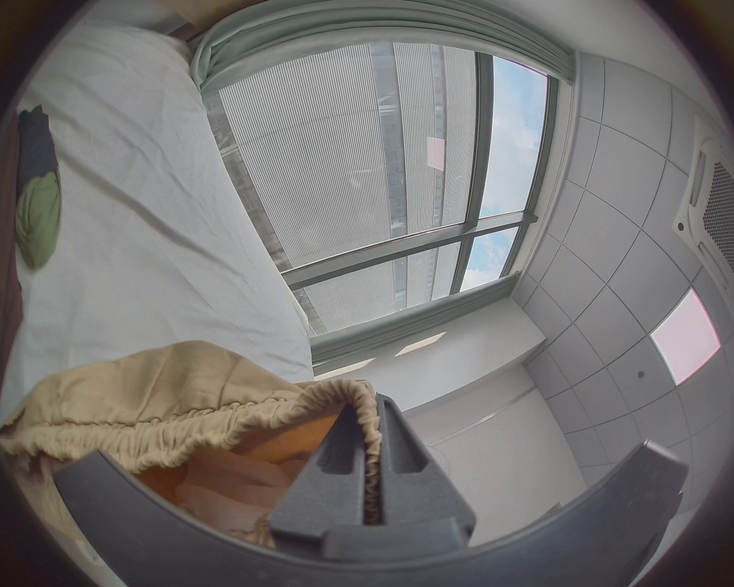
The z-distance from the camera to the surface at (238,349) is 0.6 meters.
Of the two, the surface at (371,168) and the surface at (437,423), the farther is the surface at (437,423).
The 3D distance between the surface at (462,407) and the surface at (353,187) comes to 2.8 meters.
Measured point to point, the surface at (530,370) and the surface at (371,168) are 3.3 meters apart.
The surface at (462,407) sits 2.3 meters from the camera.
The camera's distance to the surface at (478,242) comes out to 1.8 meters.
